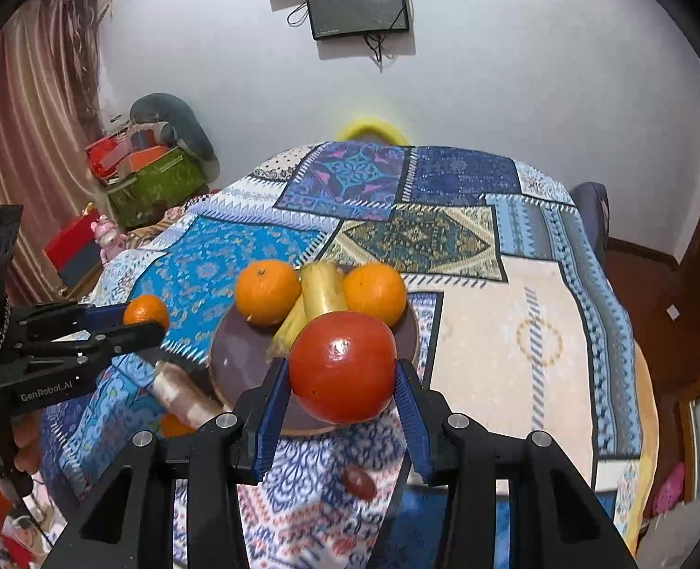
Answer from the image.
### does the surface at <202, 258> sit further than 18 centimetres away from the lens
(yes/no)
yes

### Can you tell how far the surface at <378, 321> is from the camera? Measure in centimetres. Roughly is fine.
about 12 centimetres

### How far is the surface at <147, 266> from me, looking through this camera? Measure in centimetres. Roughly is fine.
about 35 centimetres

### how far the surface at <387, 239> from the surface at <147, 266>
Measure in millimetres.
about 358 millimetres

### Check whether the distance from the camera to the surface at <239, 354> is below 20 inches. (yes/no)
yes

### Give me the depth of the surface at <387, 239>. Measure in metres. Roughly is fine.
about 0.40 metres

